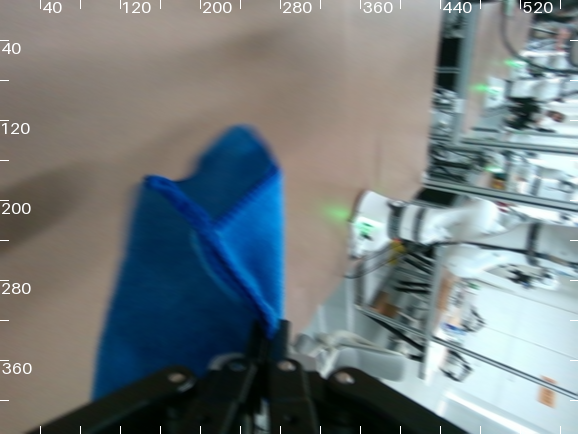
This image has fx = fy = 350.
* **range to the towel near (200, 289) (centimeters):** 16.9
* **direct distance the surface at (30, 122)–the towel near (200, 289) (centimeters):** 35.3
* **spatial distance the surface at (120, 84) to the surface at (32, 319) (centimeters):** 31.6
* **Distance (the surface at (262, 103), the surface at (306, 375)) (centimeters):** 62.1
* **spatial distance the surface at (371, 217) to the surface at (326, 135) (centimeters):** 34.2
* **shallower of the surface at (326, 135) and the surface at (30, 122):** surface at (30, 122)
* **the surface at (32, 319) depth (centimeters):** 43.1
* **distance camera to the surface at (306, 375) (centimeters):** 12.1
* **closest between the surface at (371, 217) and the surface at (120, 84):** surface at (120, 84)
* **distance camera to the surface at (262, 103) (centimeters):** 67.2
